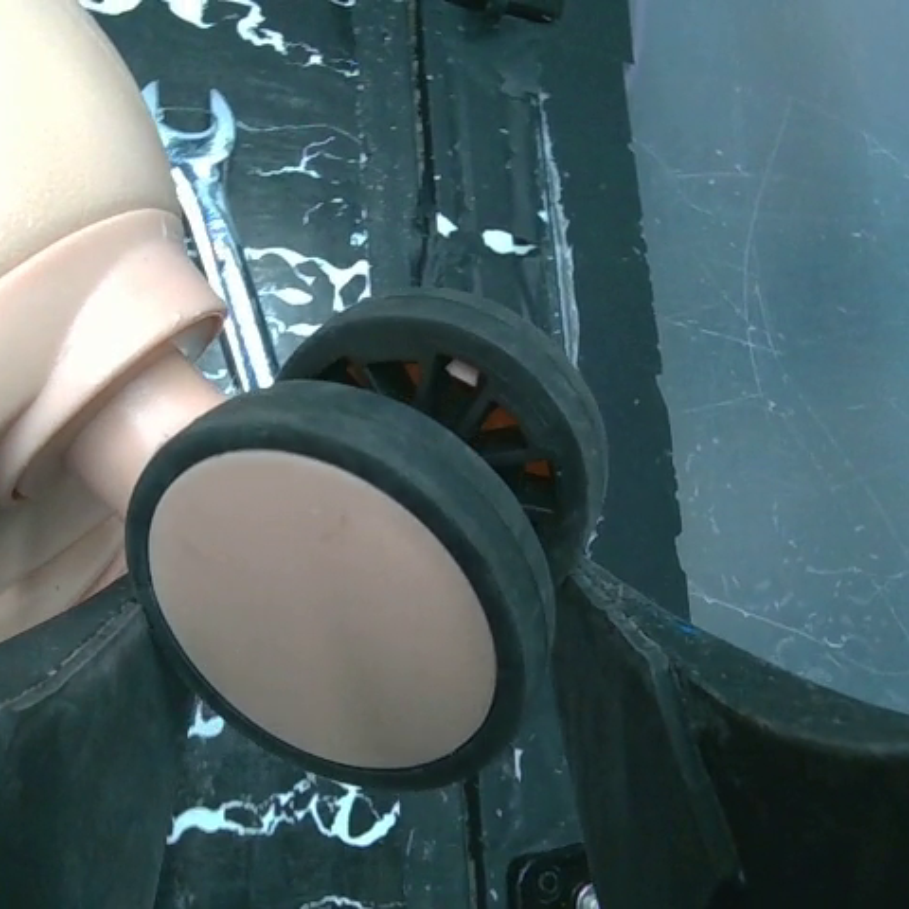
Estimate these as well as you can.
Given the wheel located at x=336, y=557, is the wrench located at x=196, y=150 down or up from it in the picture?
up

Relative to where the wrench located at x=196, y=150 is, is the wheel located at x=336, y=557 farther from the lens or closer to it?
closer

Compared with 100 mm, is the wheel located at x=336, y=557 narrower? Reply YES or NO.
YES.

